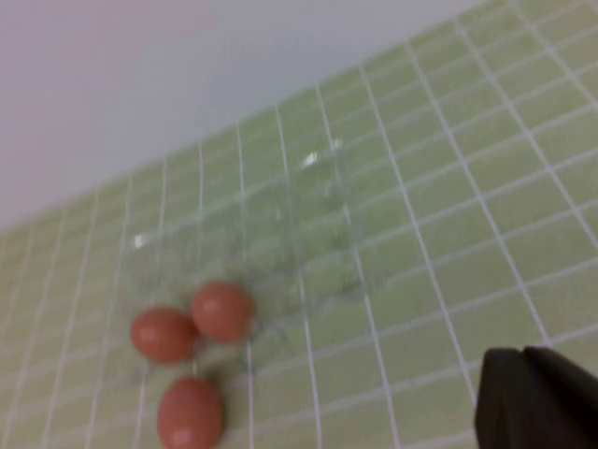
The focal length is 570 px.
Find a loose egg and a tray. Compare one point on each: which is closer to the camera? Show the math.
Loose egg: pixel (192, 412), depth ≈ 36.8 cm
Tray: pixel (262, 229), depth ≈ 49.3 cm
Comparison: 36.8 < 49.3
Answer: loose egg
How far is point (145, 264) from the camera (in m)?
0.54
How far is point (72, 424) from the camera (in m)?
0.46
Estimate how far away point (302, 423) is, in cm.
36.9
